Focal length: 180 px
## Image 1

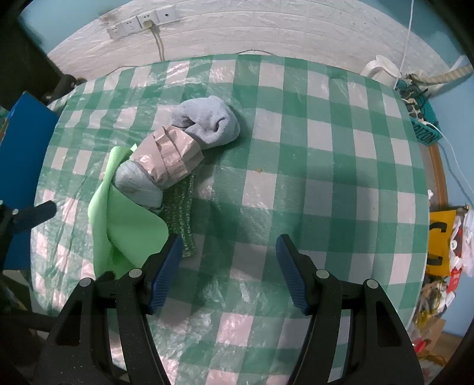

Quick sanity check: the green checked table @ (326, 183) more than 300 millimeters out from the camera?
No

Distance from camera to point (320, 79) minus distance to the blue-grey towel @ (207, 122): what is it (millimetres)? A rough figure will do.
Around 32 millimeters

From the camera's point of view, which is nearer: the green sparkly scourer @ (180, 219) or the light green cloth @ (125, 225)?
The light green cloth

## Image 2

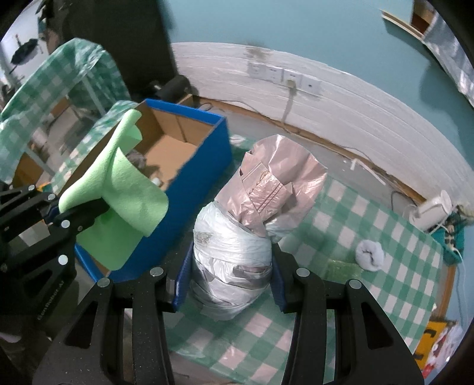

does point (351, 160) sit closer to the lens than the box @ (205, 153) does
No

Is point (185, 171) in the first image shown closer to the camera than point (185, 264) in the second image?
No

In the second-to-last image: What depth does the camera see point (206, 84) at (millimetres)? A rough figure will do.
Around 190 millimeters

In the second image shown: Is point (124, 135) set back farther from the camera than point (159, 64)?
No

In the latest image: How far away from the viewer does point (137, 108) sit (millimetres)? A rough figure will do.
Around 336 millimeters

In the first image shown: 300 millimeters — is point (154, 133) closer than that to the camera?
Yes

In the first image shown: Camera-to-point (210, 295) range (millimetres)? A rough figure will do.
Around 148 millimeters

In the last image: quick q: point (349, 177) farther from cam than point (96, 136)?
Yes

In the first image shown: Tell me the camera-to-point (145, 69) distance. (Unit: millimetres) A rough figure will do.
Around 195 millimeters

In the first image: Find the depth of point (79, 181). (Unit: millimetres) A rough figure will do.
Around 184 millimeters

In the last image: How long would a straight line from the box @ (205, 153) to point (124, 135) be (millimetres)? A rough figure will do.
Around 158 millimeters

